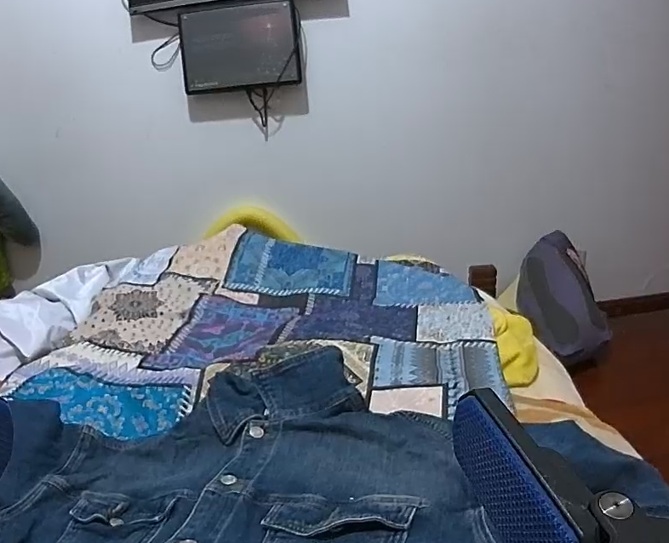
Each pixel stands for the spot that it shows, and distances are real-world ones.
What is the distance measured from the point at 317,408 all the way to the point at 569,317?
1.37 metres

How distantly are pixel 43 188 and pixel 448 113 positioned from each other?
1565 mm

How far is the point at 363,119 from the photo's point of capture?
5.839 ft

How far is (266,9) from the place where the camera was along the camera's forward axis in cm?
157.8

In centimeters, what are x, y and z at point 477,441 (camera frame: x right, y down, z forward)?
(3.5, 4.0, 11.8)

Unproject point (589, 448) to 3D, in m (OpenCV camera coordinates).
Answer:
(0.259, 0.174, 0.455)

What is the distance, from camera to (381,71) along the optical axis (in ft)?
5.67

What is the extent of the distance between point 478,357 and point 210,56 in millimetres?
1372

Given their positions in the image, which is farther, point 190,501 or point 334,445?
point 334,445

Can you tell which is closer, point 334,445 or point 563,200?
point 334,445

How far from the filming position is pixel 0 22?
1585 millimetres

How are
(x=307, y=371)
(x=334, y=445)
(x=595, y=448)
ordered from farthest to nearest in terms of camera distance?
(x=307, y=371) → (x=334, y=445) → (x=595, y=448)

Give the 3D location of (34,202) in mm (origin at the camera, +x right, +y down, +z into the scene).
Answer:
(-1183, -270, 1825)

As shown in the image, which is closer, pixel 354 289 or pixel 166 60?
pixel 354 289

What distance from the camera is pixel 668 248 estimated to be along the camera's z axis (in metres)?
1.97

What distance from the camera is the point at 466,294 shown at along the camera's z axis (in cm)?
96.6

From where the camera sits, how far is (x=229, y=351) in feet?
2.68

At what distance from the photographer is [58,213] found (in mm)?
1843

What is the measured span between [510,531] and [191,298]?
0.96 m

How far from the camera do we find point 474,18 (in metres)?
1.67

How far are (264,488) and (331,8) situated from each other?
5.282 ft

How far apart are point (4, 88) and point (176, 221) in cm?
90.2

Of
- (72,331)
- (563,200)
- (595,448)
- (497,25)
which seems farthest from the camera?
(563,200)
